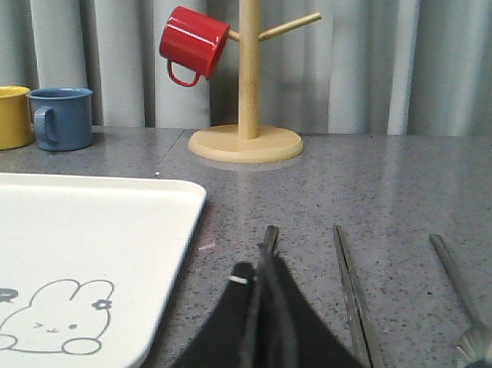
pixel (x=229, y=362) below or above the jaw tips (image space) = Below
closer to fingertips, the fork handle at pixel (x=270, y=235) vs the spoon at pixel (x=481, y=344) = The spoon
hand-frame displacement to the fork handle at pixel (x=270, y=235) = Right: 1.0 cm, then down: 12.0 cm, then forward: 24.8 cm
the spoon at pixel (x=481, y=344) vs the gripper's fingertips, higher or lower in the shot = Lower
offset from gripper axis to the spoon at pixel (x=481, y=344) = Right: 12.1 cm, then down: 11.7 cm
